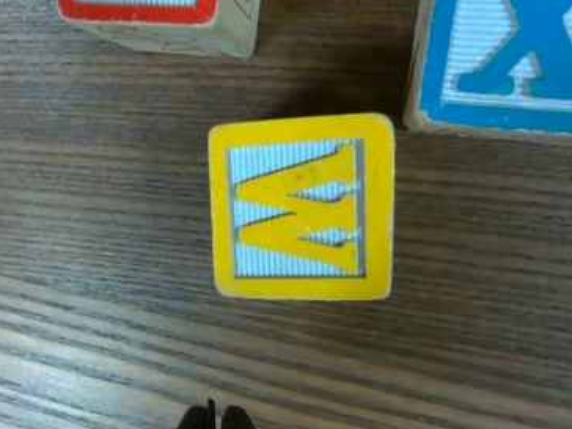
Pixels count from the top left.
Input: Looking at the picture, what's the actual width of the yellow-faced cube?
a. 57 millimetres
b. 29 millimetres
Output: b
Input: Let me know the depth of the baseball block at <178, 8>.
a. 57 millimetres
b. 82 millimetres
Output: b
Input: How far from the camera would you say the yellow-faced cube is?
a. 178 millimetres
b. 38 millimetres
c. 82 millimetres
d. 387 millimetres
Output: c
